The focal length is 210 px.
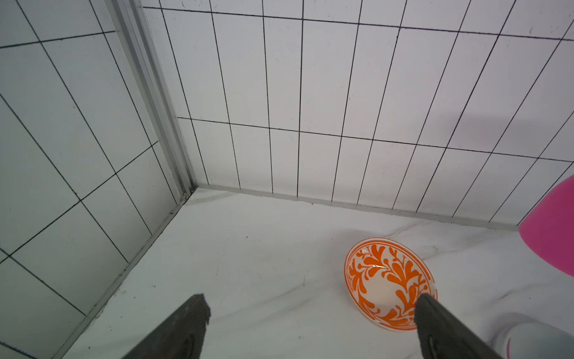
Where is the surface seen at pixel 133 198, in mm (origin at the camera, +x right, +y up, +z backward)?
(-261, -31, -384)

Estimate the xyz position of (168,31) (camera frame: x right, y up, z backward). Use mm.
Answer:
(-181, 213, -343)

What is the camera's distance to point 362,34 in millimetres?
298

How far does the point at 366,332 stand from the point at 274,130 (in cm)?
32.7

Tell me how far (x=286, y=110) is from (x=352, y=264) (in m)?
0.259

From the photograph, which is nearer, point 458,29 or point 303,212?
point 458,29

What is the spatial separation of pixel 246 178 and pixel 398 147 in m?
0.312

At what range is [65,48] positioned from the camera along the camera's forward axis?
0.272 m

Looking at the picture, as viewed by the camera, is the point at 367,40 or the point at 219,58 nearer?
the point at 367,40

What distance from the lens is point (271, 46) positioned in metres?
0.328

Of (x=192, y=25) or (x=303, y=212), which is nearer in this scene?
(x=192, y=25)

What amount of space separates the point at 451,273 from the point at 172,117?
0.540 m

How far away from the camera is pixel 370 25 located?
0.291 metres

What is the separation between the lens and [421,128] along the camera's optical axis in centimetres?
35.3

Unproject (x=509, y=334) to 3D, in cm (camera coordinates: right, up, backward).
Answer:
(26.9, -17.7, -24.1)

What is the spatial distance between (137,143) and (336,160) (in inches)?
13.88

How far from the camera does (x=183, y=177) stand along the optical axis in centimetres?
47.1

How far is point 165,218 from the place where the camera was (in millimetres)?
445

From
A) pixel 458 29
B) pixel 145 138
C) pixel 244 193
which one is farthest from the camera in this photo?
pixel 244 193

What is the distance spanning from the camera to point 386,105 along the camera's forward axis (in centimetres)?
34.5

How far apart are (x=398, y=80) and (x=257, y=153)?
275 millimetres

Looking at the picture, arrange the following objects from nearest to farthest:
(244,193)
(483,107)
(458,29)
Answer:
(458,29) < (483,107) < (244,193)

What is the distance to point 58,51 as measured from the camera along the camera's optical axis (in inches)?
10.48
